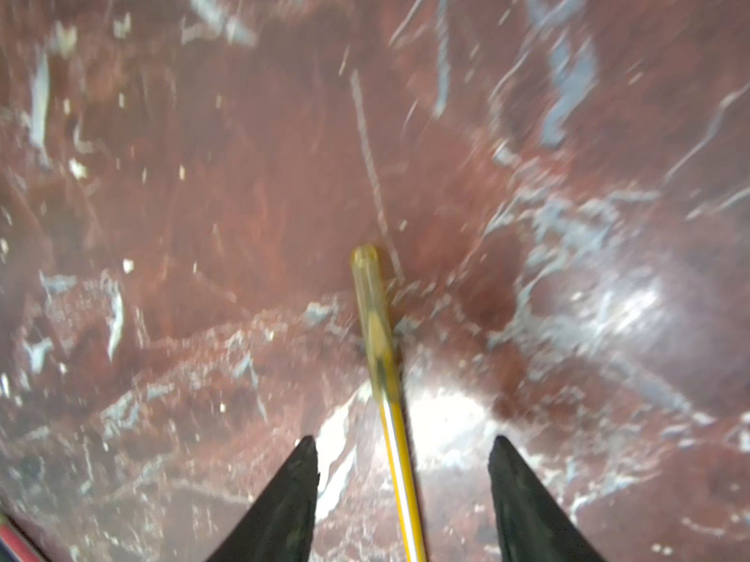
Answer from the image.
<question>Need the left-right offset of the marble at x=595, y=155 wrt the fingertips. Report lengths in millimetres. A rough figure will do. Reply in plain English.</question>
<answer>Maybe 50mm to the right.</answer>
<question>From the hand camera, give the marble at x=595, y=155's vertical offset from the gripper centerline. Report lengths in millimetres. A rough figure will do. Reply in plain English.</question>
<answer>A correction of 74mm up.</answer>
<question>Is the marble at x=595, y=155 beyond where the jaws end up after a 10mm advance along their pointing direction?</question>
<answer>yes</answer>
<question>How should I move, left or right, to get my gripper in line with the red pencil at x=18, y=544? Reply in plain English.</question>
<answer>Easy: left.</answer>
<question>Based on the wrist camera, what up or down move of the end effector aligns it with the red pencil at x=18, y=544? Report lengths in millimetres. A rough figure will do. Reply in plain English.</question>
<answer>Move 148mm down.</answer>
<question>Looking at this wrist-camera photo, should the end effector go up or down to be pointed right at the bare-tipped yellow pencil at x=366, y=266? Reply in plain English.</question>
<answer>Move up in the image.</answer>
<question>The bare-tipped yellow pencil at x=366, y=266 sits on which side of the fingers, left or right? Reply in plain English.</question>
<answer>My answer: left.</answer>
<question>How far ahead of the fingertips is the bare-tipped yellow pencil at x=366, y=266, measured along the gripper's pointing direction? Report lengths in millimetres. A rough figure will do. Reply in plain English.</question>
<answer>About 34mm, forward only.</answer>
